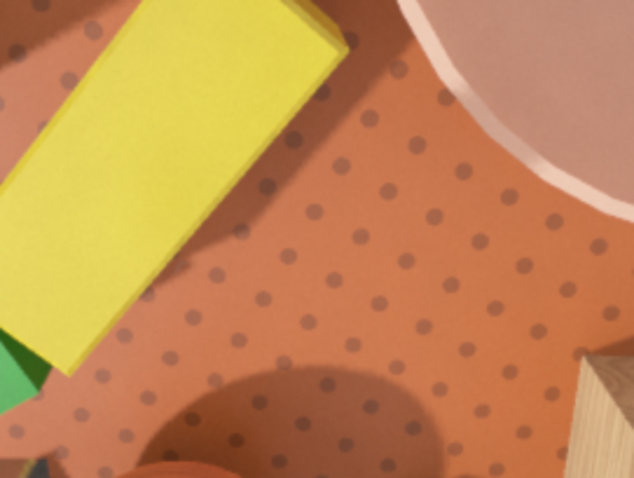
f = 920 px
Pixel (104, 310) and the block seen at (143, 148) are 3.4 cm apart.
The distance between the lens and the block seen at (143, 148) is 16.9 cm.
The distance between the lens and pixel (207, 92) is 16.6 cm.
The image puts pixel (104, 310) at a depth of 17.9 cm.
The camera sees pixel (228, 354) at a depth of 23.4 cm.
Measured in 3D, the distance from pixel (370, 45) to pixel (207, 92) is 5.8 cm.
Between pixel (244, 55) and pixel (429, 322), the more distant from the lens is pixel (429, 322).
